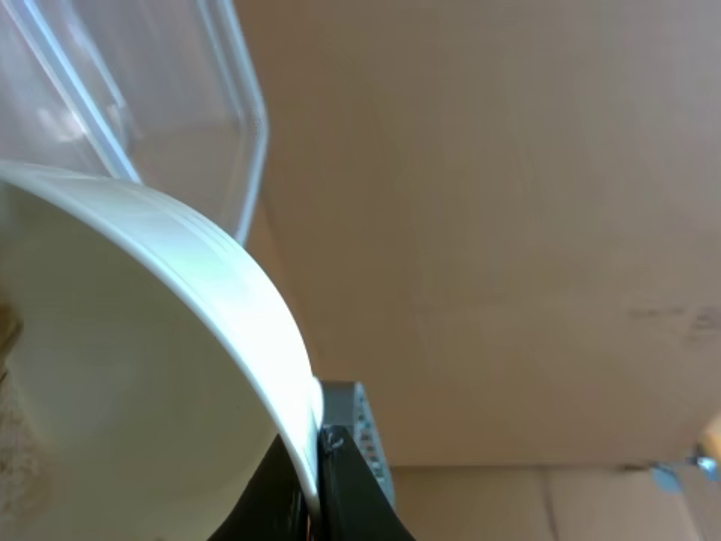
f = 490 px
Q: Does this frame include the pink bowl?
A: No
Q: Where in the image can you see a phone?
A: I can't tell, because I don't see any phone.
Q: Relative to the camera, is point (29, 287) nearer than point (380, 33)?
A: Yes
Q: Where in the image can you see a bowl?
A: (119, 346)
